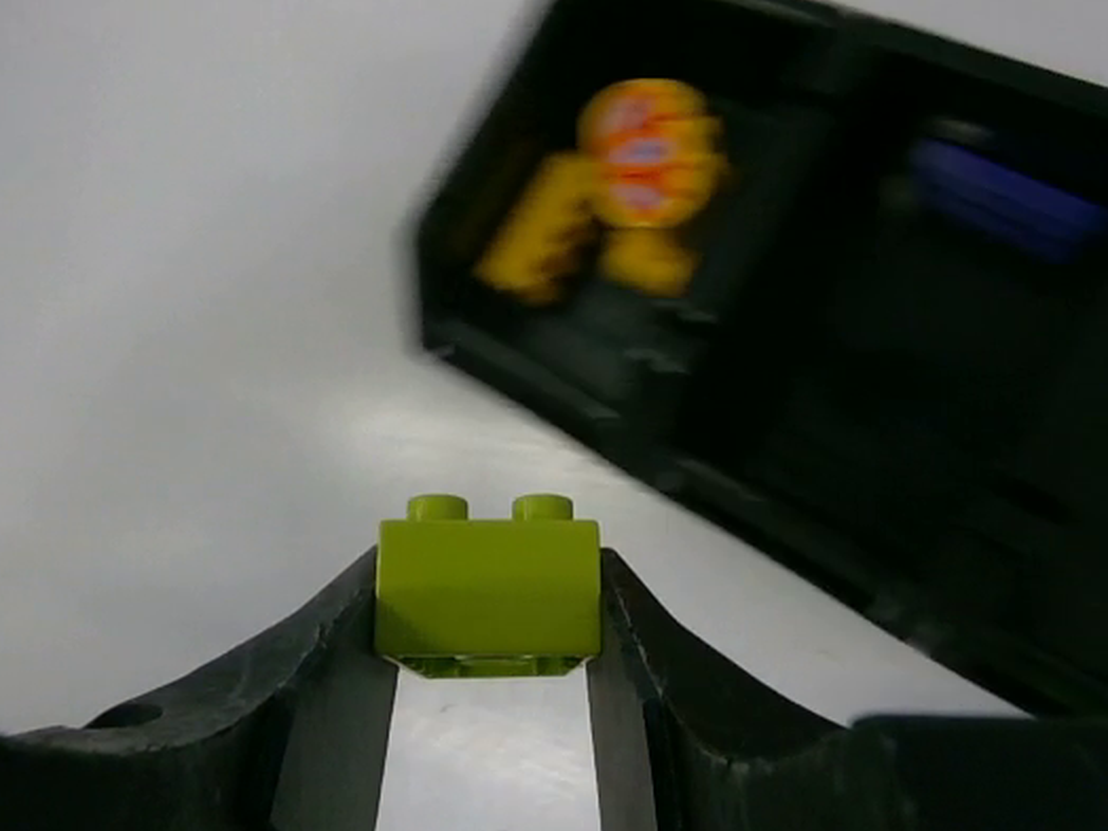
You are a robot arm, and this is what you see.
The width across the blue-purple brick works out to 2.4 centimetres.
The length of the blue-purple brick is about 6.6 centimetres.
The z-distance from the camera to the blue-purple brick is 28.9 centimetres.
